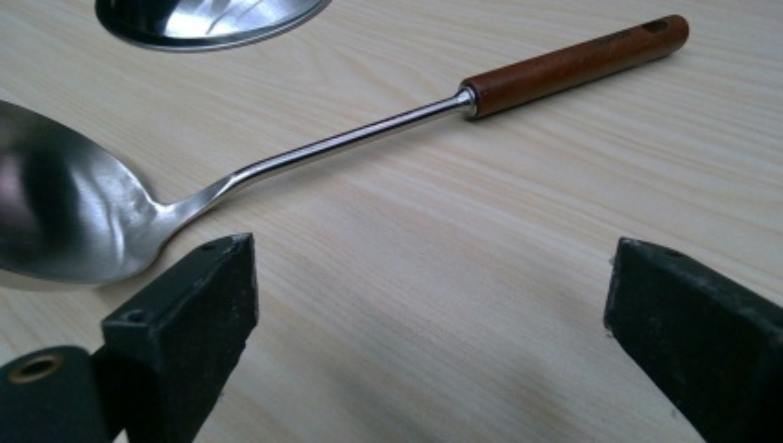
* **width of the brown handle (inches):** 0.6
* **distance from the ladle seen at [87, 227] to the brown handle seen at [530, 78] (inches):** 7.2
